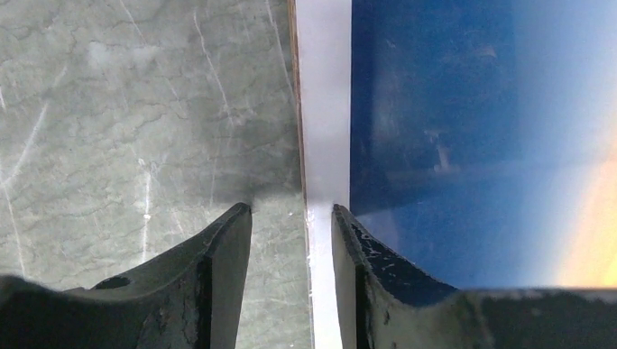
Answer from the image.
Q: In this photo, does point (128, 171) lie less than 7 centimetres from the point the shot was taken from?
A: No
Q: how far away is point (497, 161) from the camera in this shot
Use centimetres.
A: I'd say 14.6 centimetres.
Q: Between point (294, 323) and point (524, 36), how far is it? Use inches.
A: Straight line: 6.1 inches.
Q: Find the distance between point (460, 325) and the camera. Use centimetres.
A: 3.6 centimetres from the camera.
